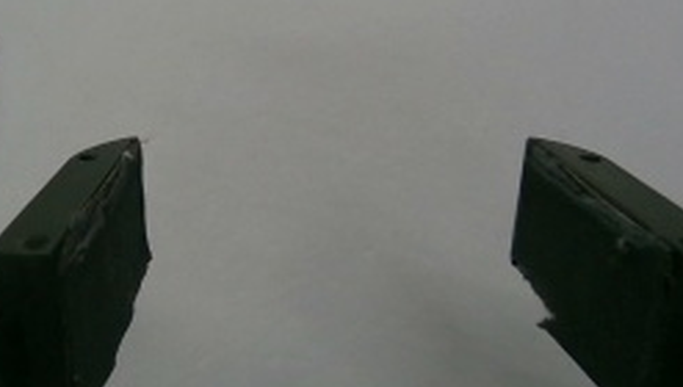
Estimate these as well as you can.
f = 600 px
**How much depth separates point (158, 335) from point (548, 117)?**
1.0 inches

**What's the z-distance of point (407, 17) from the camera?**
6.8 inches

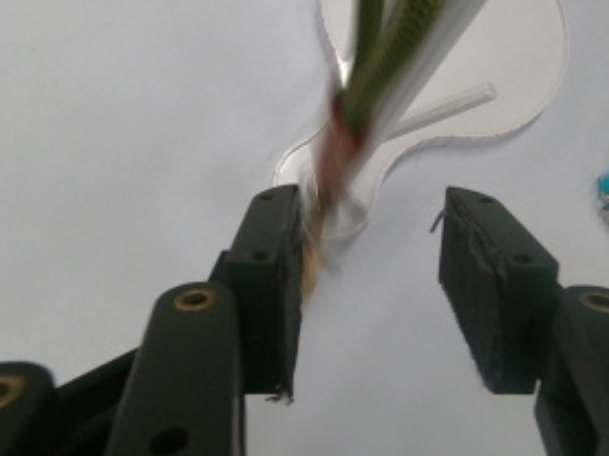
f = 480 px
**What's the z-distance of point (217, 205) from the camera?**
10.5 inches

